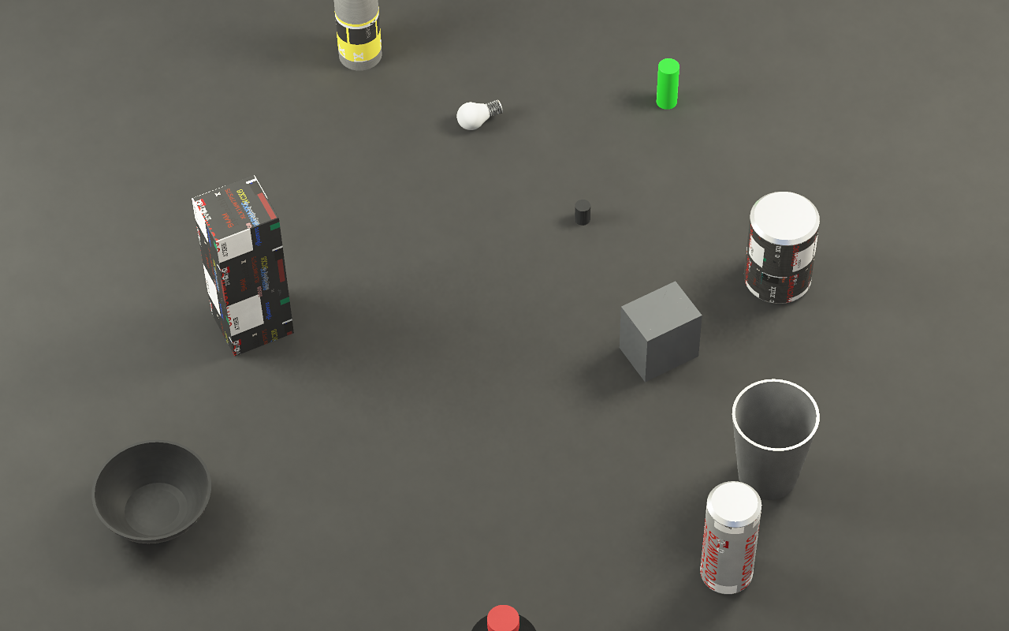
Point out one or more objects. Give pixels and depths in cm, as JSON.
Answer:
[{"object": "box", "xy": [243, 264], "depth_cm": 261.2}, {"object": "cylinder", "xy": [668, 84], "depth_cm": 289.3}]

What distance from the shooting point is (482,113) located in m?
2.895

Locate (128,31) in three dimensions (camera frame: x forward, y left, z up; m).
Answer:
(3.012, 0.449, 0.338)

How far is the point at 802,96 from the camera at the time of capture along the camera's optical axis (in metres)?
2.939

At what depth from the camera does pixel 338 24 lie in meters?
2.923

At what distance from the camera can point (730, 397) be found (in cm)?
268.4

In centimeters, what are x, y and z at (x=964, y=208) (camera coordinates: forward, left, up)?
(283.5, -51.6, 12.0)

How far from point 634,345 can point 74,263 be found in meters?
0.633

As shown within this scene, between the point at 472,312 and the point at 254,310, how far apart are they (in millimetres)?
243

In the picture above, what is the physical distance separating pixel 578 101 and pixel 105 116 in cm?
55.0

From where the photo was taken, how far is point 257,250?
2605 millimetres

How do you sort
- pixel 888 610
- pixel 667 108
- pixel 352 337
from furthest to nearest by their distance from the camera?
pixel 667 108, pixel 352 337, pixel 888 610

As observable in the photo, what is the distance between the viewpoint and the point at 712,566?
2504 mm

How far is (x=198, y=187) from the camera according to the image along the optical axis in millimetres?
2866

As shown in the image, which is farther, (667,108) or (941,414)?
(667,108)

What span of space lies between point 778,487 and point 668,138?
1.655 feet

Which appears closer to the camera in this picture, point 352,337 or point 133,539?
point 133,539

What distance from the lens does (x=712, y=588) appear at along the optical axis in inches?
99.75
